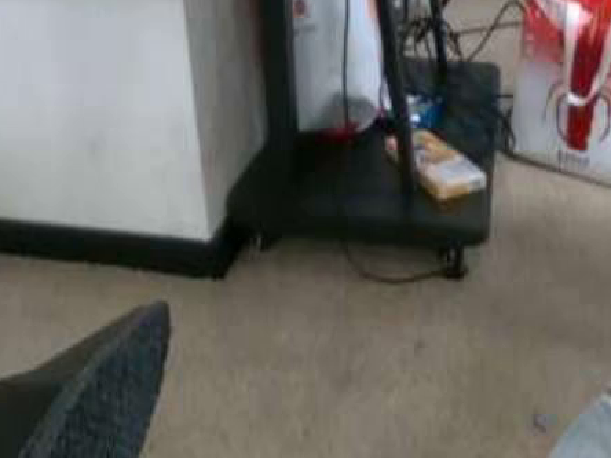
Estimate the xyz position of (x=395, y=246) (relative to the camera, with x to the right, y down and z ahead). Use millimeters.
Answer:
(147, 23, 1087)

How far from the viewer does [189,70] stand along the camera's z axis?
95.0 centimetres

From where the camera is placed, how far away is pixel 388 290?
1.00 metres

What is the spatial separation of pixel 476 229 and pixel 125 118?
0.52 meters

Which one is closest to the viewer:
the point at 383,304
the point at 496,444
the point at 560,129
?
the point at 496,444

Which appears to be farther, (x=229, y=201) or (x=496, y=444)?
(x=229, y=201)

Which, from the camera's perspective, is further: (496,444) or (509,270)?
(509,270)

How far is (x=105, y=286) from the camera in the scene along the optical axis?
41.58 inches

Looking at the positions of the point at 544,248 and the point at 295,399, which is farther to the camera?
the point at 544,248

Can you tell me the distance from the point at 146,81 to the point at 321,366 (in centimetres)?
38.5

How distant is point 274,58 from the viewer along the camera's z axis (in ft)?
3.39

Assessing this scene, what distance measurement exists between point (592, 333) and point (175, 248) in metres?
0.62

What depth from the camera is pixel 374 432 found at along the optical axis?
77.6 centimetres

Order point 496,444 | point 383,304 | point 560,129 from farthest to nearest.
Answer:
point 560,129
point 383,304
point 496,444

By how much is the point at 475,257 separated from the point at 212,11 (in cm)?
48.4

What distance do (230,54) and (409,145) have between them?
0.29 m

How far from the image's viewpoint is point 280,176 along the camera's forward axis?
43.00 inches

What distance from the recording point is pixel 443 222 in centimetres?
99.4

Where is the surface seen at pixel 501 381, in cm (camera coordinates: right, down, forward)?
(25.0, 14.7, 82.9)

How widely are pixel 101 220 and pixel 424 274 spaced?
50.1 centimetres

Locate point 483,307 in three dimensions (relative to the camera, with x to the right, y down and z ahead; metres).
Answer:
(0.258, 0.086, 0.951)

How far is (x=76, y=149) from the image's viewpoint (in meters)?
1.04

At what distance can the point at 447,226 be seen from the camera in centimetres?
98.7
